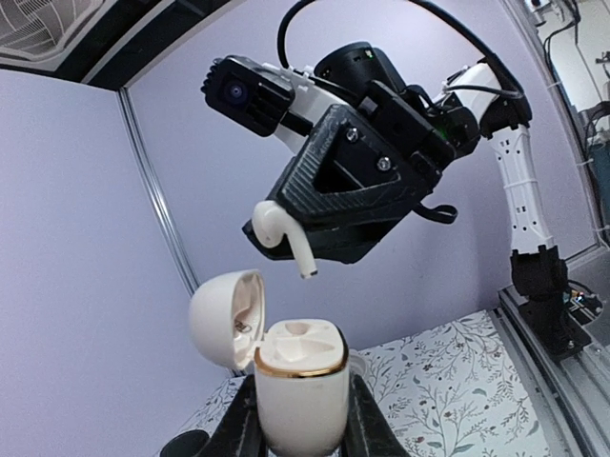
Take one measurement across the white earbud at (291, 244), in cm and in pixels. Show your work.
True size ≈ 2.9 cm
Opposite edges: (254, 210), (315, 266)
Apparent size = √((315 − 254)² + (266 − 210)²) = 83 px
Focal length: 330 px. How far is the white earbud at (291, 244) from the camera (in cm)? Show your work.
Depth = focal length × true size / apparent size = 330 × 2.9 / 83 = 11.5 cm
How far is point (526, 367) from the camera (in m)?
0.373
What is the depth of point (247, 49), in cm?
72.9
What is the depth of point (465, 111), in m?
0.253
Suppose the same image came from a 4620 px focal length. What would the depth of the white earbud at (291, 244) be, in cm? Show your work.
Depth = focal length × true size / apparent size = 4620 × 2.9 / 83 = 161.4 cm
